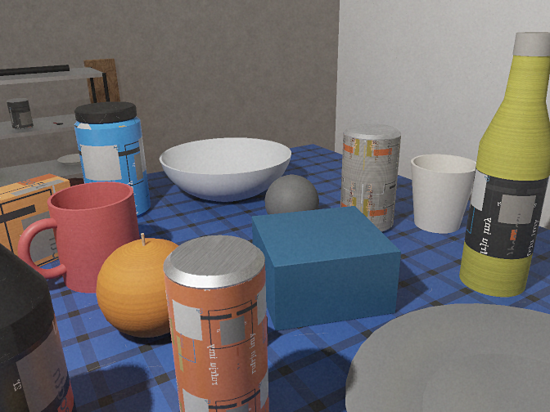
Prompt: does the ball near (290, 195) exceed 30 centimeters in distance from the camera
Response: Yes.

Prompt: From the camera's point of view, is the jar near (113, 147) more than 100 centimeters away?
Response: No.

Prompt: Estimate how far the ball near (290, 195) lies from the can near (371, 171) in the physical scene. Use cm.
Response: Roughly 9.5 centimeters.

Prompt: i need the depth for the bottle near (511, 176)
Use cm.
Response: Roughly 40.3 centimeters.

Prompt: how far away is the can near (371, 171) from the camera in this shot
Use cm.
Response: Roughly 53.8 centimeters.

